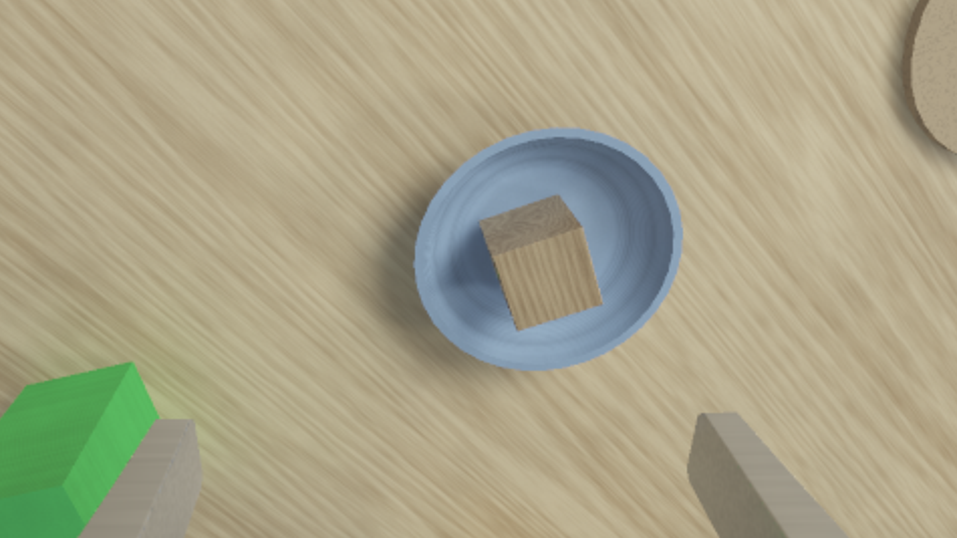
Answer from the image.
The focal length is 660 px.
Is the gripper going to be short of the block at pixel 41,482 even after moving 2.5 centimeters in the direction it points?
yep

Is the gripper going to be short of the cube at pixel 540,262 even after moving 3 centimeters in the direction it points?
yep

Is the gripper going to be short of the bowl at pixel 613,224 even after moving 14 centimeters in the direction it points?
nope

Exercise: find the lateral displacement from the fingertips to the bowl.
6.5 centimeters to the right

